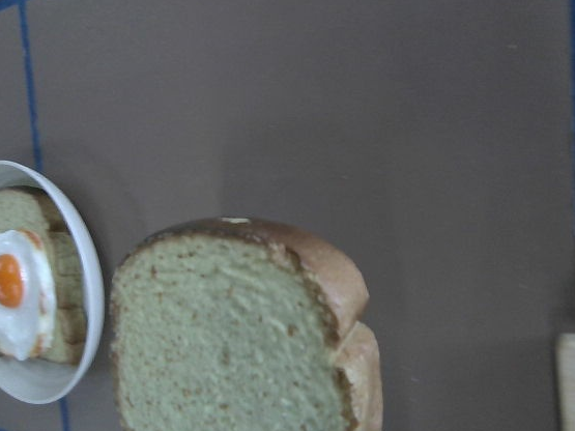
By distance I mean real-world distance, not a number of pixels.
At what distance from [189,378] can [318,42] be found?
0.194 m

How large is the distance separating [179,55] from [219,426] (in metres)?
0.246

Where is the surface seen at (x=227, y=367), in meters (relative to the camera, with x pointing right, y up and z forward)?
(-0.018, -0.046, 0.145)

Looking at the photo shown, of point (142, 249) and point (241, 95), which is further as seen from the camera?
point (241, 95)

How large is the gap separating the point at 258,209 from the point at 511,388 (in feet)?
0.555

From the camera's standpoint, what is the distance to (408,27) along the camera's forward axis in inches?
9.55

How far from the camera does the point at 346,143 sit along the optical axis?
0.266 metres

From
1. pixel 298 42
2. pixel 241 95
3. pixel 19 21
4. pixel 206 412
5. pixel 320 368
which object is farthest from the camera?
pixel 19 21

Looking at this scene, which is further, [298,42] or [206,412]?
[298,42]

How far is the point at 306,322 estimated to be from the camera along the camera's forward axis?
129 millimetres

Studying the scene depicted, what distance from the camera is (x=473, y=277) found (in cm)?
23.8

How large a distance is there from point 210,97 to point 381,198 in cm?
13.0

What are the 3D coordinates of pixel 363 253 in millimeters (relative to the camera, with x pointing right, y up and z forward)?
(42, -21, 266)

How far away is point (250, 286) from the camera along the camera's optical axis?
0.137 meters

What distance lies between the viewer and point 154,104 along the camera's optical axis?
0.333 metres

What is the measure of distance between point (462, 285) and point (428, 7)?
5.51 inches

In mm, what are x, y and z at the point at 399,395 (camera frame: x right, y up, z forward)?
(62, -99, 263)

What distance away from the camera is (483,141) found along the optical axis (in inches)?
9.06

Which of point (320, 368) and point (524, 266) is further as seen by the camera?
point (524, 266)

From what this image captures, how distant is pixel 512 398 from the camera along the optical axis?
0.764 feet

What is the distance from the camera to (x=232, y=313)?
14.2 centimetres

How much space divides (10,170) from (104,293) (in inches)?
5.05

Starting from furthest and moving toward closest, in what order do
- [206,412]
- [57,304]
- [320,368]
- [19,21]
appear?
1. [19,21]
2. [57,304]
3. [206,412]
4. [320,368]
